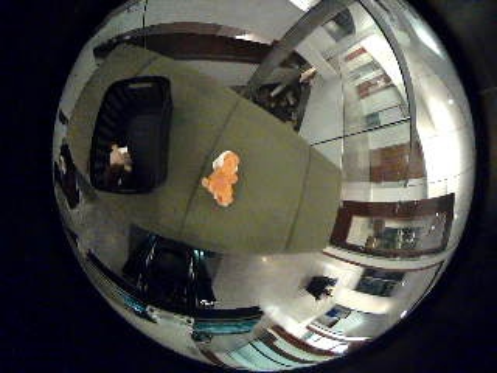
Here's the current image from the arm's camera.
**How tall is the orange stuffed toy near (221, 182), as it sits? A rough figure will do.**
about 94 mm

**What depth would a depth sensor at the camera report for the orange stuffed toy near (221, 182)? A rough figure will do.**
about 386 mm

